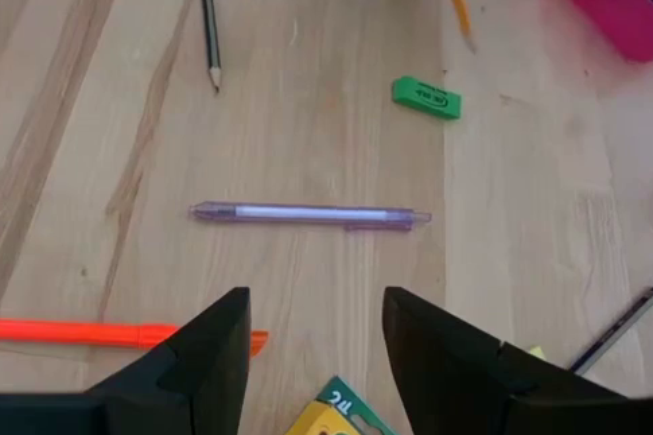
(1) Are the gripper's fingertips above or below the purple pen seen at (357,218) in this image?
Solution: Below.
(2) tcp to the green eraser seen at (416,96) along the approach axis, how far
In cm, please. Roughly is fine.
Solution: 22 cm.
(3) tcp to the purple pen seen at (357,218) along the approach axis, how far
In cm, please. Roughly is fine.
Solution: 15 cm.
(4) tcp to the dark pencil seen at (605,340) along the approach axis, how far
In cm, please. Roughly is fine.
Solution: 13 cm.
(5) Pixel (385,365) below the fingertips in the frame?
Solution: Yes.
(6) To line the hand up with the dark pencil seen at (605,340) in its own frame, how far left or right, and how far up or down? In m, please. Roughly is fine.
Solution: Right 0.20 m, then down 0.11 m.
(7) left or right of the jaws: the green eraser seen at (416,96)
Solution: Right.
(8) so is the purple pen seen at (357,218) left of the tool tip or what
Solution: No.
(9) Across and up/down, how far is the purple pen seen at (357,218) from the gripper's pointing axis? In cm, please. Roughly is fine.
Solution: Right 4 cm, then down 3 cm.
